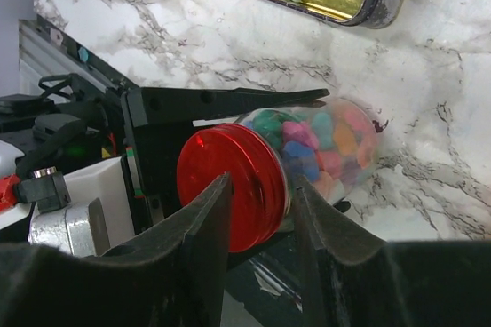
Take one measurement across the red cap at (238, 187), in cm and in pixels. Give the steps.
Actual span ≈ 6.3 cm
Endpoints: (189, 138), (278, 227)
Span in the image = √((278 − 189)² + (227 − 138)²) = 126 px
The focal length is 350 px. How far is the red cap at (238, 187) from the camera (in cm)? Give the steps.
Depth = focal length × actual span ÷ span in the image = 350 × 6.3 ÷ 126 = 17.5 cm
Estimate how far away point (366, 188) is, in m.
0.268
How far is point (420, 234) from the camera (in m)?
0.249
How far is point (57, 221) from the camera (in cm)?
14.6
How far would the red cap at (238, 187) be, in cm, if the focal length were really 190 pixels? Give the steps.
Depth = focal length × actual span ÷ span in the image = 190 × 6.3 ÷ 126 = 9.5 cm
